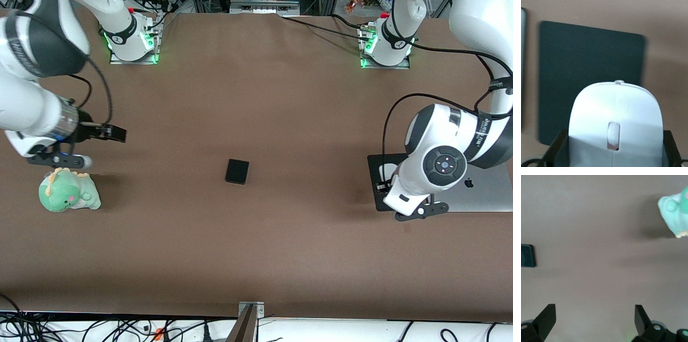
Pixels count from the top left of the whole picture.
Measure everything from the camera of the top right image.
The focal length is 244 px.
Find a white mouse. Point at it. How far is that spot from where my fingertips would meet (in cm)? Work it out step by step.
Where the fingertips would meet: at (615, 142), depth ≈ 16.4 cm
White mouse: at (613, 133), depth ≈ 14.7 cm
Forward = object depth - fingertip depth = 14.7 - 16.4 = -1.7 cm
Right of the fingertips ≈ 0.0 cm
Down from the fingertips ≈ -1.2 cm
Straight-line distance = sqrt(forward^2 + right^2 + down^2) = sqrt((-1.7)^2 + 0.0^2 + (-1.2)^2) = 2.1 cm
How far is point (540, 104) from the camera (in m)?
0.39
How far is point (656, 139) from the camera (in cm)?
14.5
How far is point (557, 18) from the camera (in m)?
0.35
